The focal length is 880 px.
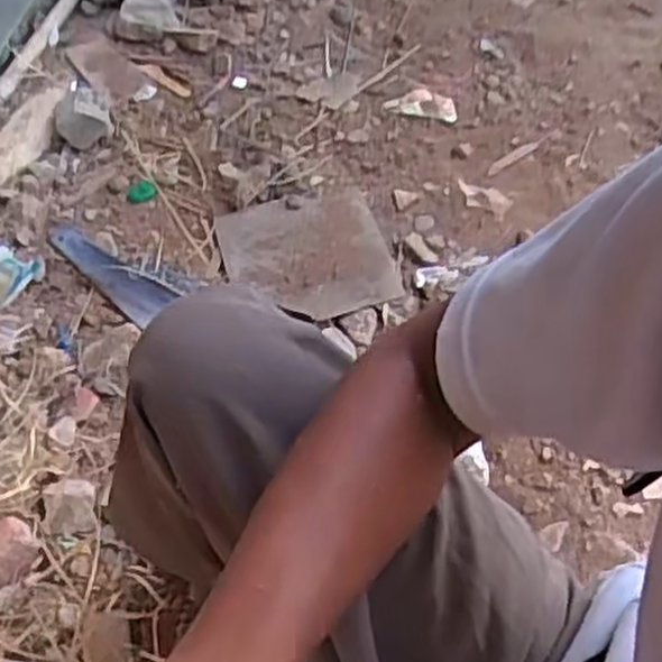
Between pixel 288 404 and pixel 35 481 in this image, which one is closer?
pixel 288 404

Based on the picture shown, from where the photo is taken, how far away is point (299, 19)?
1539 mm

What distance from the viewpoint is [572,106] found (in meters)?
1.44

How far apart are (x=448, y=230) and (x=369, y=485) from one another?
2.801ft

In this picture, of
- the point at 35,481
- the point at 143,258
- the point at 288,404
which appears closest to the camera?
the point at 288,404

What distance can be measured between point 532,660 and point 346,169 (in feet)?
2.95

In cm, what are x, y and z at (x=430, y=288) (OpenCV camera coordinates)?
(12.9, -5.5, 116.6)

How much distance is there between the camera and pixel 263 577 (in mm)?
375

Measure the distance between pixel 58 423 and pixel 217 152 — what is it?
0.49 metres

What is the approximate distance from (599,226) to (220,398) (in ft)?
0.73

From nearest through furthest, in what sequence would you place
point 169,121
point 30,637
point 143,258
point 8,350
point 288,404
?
point 288,404, point 30,637, point 8,350, point 143,258, point 169,121

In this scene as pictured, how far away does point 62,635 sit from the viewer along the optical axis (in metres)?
0.83

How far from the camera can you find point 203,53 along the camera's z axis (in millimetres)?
1419

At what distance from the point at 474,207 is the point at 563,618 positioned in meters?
0.81

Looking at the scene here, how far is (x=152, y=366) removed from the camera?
0.48 m

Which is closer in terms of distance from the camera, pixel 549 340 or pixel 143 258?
pixel 549 340

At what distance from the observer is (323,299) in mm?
1126

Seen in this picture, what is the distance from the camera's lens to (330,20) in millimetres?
1548

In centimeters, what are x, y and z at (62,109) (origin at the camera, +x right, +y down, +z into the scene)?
(-39.5, -32.5, 128.7)

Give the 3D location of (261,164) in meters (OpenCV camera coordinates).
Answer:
(-0.099, -0.237, 1.264)

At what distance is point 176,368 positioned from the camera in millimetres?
480

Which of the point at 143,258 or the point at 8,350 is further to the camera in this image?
the point at 143,258

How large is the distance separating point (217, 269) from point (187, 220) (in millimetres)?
100
